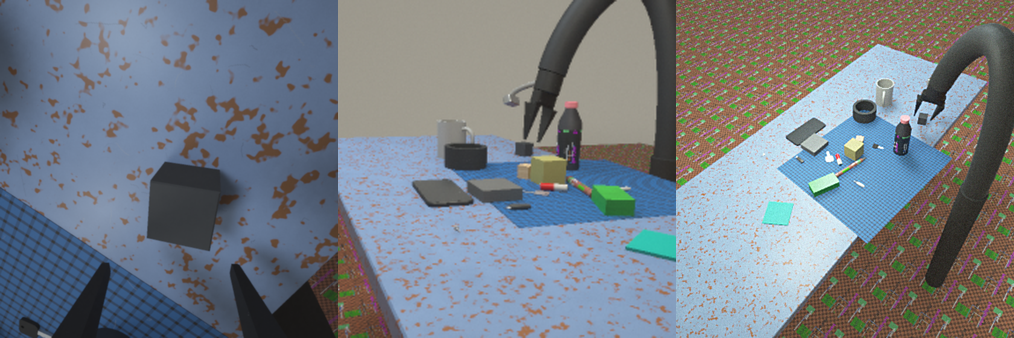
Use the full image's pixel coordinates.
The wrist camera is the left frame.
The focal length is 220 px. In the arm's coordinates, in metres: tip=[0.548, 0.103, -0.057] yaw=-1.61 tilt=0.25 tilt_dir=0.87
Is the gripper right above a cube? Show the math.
Cube: pixel (183, 205)
Spot straight below the gripper: (182, 222)
Offset right in the picture ≈ 0.005 m
Offset up in the picture ≈ 0.032 m
Picture right, in the arm's axes = (cos(yaw), sin(yaw)) = (cos(-1.61), sin(-1.61)) = (-0.039, -0.999)
Picture up, in the arm's axes = (-sin(yaw), cos(yaw)) = (0.999, -0.039)
Move = offset right × picture right + offset up × picture up = 0.005 × (-0.039, -0.999) + 0.032 × (0.999, -0.039) = (0.032, -0.006) m
Target = tip + move = (0.548, 0.103) + (0.032, -0.006) = (0.580, 0.097) m
Length of the move = √(0.032² + (-0.006)²) = 0.033 m
Lined up (within 0.02 m)? 0.033 ≥ 0.02, so no
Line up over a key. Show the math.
Key: pixel (32, 328)
Spot straight below the gripper: (182, 222)
Offset right in the picture ≈ -0.152 m
Offset up in the picture ≈ -0.145 m
Picture right, in the arm's axes = (cos(yaw), sin(yaw)) = (cos(-1.61), sin(-1.61)) = (-0.039, -0.999)
Picture up, in the arm's axes = (-sin(yaw), cos(yaw)) = (0.999, -0.039)
Move = offset right × picture right + offset up × picture up = -0.152 × (-0.039, -0.999) + (-0.145) × (0.999, -0.039) = (-0.139, 0.158) m
Target = tip + move = (0.548, 0.103) + (-0.139, 0.158) = (0.409, 0.261) m
Length of the move = √((-0.139)² + 0.158²) = 0.210 m
Already lined up (within 0.02 m)? 0.210 ≥ 0.02, so no
